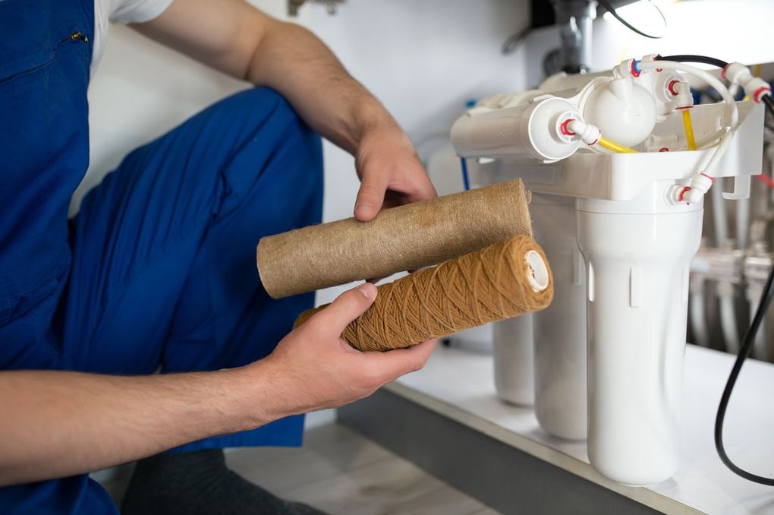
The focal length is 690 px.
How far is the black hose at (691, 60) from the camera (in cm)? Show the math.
Opposite edges: (657, 55), (728, 64)
Physical size ≈ 7.5 cm
Size in the image = √((728 - 657)² + (64 - 55)²) = 72 px
Distance = focal length × physical size / size in the image = 690 × 7.5 / 72 = 71.9 cm
